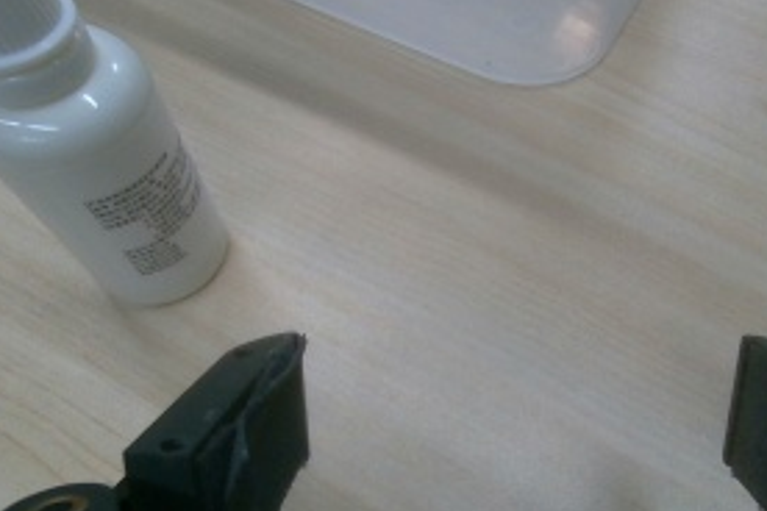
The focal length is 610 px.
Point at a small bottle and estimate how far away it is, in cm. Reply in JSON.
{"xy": [65, 126], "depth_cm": 9.4}
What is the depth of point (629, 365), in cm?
13.8
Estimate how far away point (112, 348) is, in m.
0.13
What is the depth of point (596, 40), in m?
0.18
